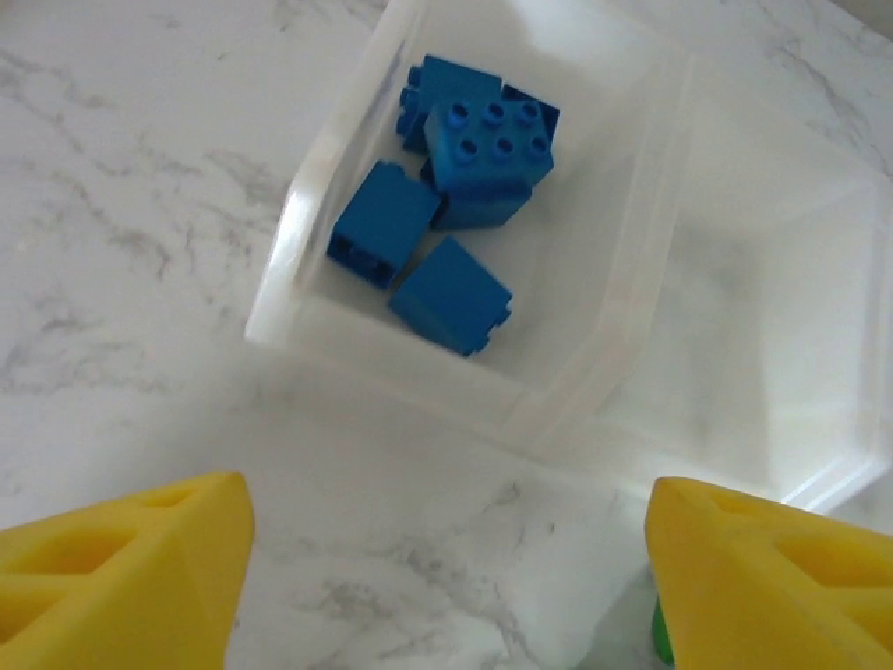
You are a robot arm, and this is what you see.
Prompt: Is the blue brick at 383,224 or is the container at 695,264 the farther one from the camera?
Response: My answer is the container.

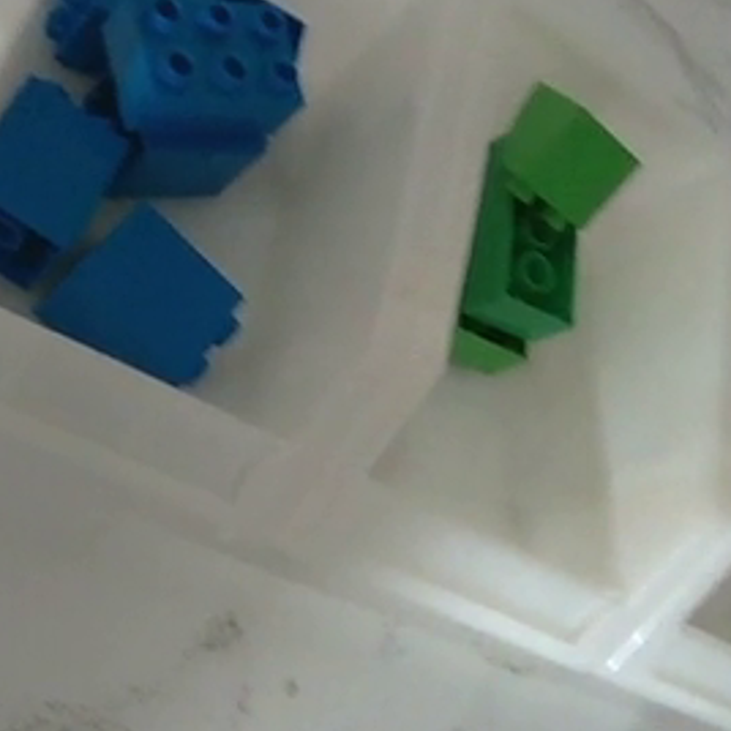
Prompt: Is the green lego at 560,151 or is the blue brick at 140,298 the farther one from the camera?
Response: My answer is the green lego.

